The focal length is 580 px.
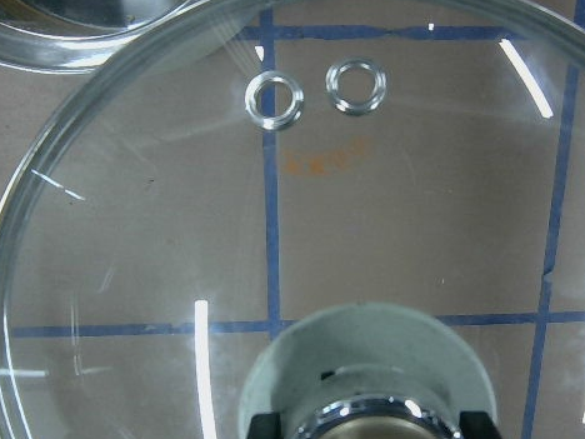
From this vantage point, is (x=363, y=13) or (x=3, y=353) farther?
(x=363, y=13)

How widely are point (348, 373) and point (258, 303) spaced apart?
33.4cm

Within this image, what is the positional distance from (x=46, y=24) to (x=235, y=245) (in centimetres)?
19.7

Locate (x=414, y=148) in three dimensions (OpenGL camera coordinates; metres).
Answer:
(0.097, 0.056, -0.453)

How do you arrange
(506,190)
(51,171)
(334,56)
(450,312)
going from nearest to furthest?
1. (51,171)
2. (334,56)
3. (506,190)
4. (450,312)

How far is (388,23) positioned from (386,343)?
1.088ft

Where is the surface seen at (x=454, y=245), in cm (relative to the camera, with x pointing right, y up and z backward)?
(13.6, -2.2, -47.7)

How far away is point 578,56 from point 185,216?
1.010 ft

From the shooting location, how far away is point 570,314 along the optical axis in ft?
1.62

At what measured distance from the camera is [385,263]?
0.48 meters

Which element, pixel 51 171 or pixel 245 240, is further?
pixel 245 240

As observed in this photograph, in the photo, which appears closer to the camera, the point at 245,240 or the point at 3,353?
the point at 3,353

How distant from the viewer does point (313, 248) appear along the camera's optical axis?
478 mm

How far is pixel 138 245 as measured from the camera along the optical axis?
42.8 cm

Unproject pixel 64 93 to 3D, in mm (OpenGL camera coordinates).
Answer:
(-170, 94, -446)

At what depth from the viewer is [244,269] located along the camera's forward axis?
462 mm

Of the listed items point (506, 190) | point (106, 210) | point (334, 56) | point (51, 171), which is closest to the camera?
point (51, 171)

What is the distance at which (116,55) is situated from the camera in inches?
7.03

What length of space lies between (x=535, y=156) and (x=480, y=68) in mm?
86

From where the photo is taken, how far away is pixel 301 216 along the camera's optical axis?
0.47m

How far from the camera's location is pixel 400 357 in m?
0.15

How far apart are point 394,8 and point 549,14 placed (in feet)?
0.87

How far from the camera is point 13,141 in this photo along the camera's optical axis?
455 mm
